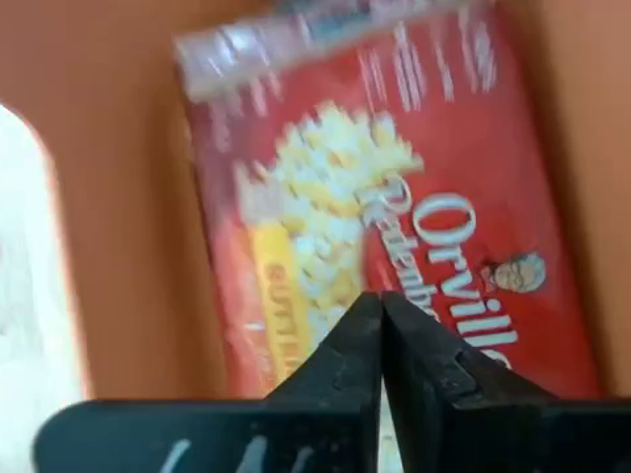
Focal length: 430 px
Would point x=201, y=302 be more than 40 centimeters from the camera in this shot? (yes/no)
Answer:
No.
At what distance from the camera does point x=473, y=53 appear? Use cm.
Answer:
12.7 centimeters.
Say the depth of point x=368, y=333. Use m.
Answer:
0.079 meters.
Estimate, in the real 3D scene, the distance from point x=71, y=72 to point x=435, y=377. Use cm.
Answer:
16.4 centimeters.
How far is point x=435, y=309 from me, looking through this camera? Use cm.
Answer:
12.7 centimeters.
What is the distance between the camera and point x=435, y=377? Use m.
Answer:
0.063 meters.
